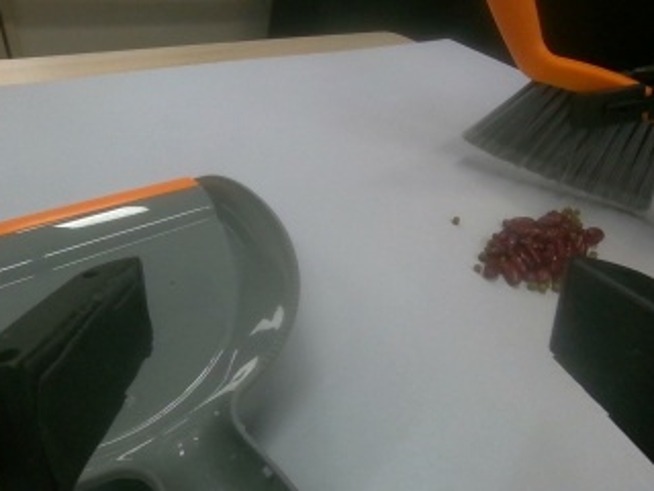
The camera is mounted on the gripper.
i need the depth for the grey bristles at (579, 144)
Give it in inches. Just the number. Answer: 12.6
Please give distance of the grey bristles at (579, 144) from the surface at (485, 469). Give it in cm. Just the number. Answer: 24.9
